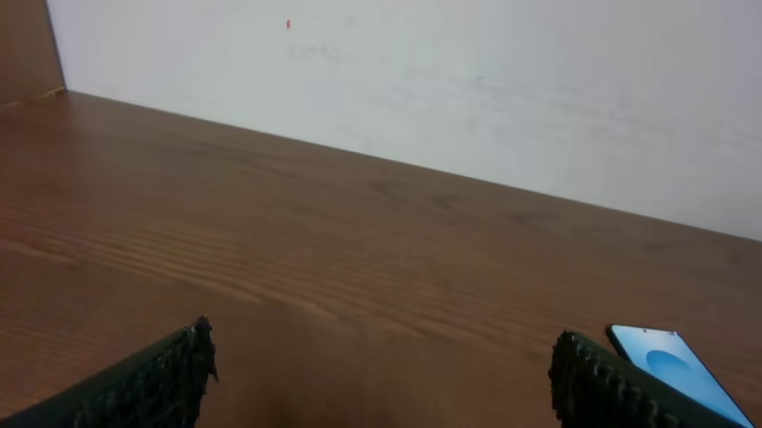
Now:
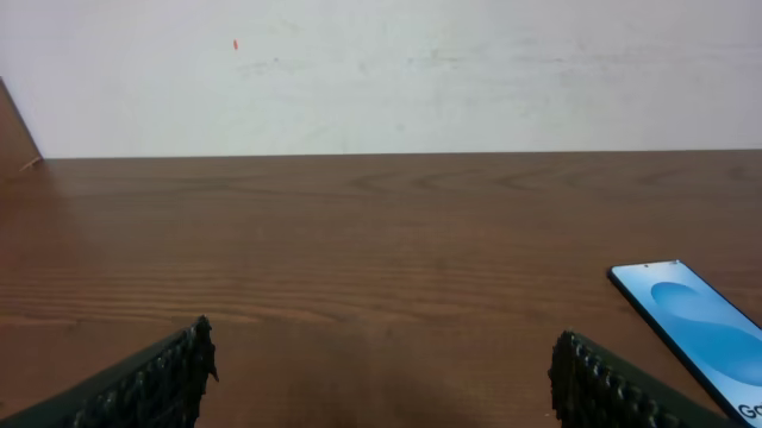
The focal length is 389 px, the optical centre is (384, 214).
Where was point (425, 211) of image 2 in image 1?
[439, 229]
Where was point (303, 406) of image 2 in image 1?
[296, 397]
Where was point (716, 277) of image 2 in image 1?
[708, 356]
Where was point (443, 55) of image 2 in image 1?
[487, 82]
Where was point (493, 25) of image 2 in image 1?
[541, 65]
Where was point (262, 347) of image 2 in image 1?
[263, 329]
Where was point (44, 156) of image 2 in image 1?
[69, 87]
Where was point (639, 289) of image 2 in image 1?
[636, 352]
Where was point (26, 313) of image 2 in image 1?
[30, 242]
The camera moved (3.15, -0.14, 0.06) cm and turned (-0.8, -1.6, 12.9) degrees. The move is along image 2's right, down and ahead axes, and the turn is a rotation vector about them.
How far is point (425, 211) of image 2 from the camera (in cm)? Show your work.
Match in image 1: (439, 229)
Lens distortion: small
With the camera's turn undone = (439, 229) rotated by (0.8, 1.6, -12.9) degrees = (451, 210)
Disparity in x = 451 - 425 = 26 px
Pixels from centre = 451 - 384 = 67 px
Depth = (focal length × move right - pixels from centre × move ahead) / disparity = (389 × 3.15 - 67 × 0.06) / 26 = (1225.35 - 4.02) / 26 = 1221.33 / 26 = 47.0 cm
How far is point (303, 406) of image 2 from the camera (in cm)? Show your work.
Match in image 1: (296, 397)
Lens distortion: small
With the camera's turn undone = (296, 397) rotated by (0.8, 1.6, -12.9) degrees = (350, 403)
Disparity in x = 350 - 303 = 47 px
Pixels from centre = 350 - 384 = -34 px
Depth = (focal length × move right - pixels from centre × move ahead) / disparity = (389 × 3.15 - (-34) × 0.06) / 47 = (1225.35 - (-2.04)) / 47 = 1227.39 / 47 = 26.1 cm
